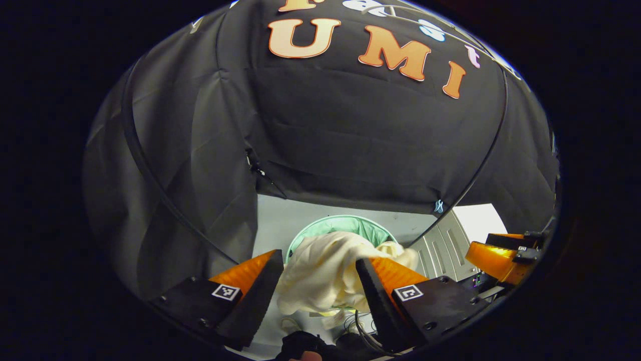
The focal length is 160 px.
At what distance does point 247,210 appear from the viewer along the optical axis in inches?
35.05

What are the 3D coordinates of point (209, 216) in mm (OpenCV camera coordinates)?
(-506, 179, 587)

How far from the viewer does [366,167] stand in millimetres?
858

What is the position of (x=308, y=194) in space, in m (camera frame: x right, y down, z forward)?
(-0.081, 0.093, 1.082)

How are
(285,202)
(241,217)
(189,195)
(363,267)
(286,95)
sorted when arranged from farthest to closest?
(285,202), (241,217), (286,95), (189,195), (363,267)

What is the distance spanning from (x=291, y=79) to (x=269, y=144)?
414 mm

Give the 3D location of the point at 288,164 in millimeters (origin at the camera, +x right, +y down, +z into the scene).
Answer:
(-190, -121, 922)

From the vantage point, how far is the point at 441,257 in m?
0.424

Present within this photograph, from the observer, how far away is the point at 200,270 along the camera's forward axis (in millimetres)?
421

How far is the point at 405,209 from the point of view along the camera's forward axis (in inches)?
41.26

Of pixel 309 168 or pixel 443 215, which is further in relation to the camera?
pixel 309 168

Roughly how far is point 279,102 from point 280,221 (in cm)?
80.9

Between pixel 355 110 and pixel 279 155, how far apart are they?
1.644ft

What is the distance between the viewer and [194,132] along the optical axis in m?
0.455

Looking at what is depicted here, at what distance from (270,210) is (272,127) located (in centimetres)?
64.0

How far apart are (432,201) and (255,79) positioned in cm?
140.4

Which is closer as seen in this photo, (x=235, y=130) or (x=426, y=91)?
(x=426, y=91)

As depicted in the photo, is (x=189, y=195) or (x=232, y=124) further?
(x=232, y=124)

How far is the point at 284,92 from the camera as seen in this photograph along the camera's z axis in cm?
60.7

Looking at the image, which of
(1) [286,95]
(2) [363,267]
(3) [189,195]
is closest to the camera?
(2) [363,267]

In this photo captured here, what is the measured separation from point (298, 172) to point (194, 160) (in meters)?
0.600

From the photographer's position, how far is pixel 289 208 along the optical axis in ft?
3.565

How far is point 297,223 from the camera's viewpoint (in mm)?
1007
